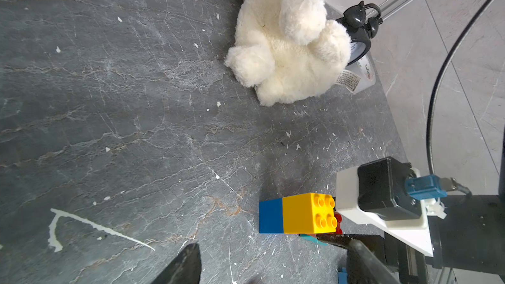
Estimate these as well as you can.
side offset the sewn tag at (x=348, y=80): right: 10.3 cm
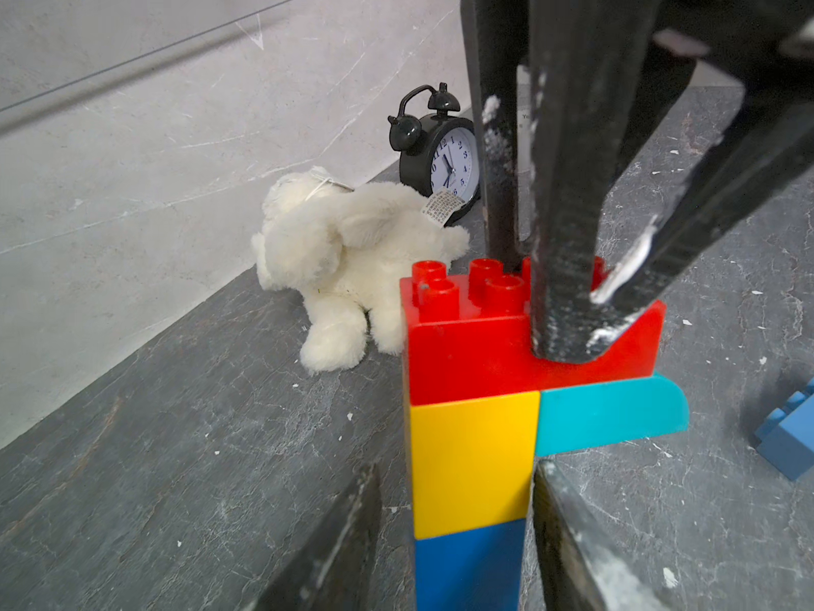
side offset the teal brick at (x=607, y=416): right: 3.8 cm
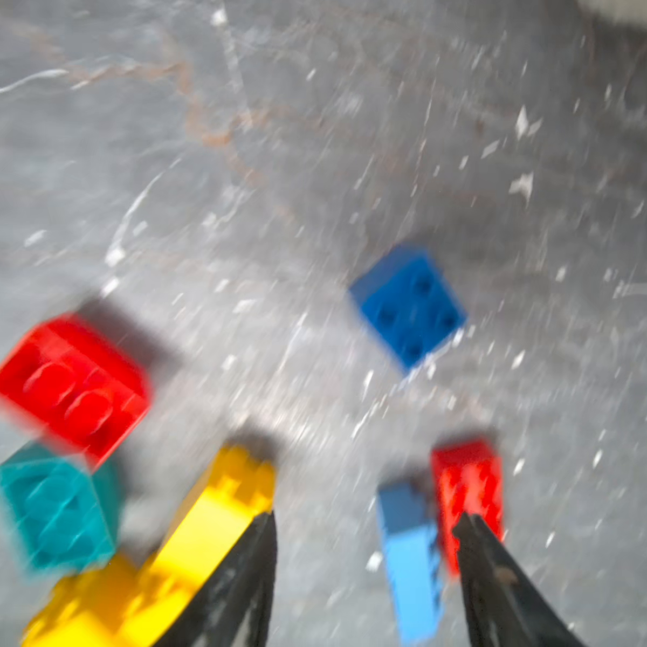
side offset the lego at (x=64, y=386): left: 11.9 cm
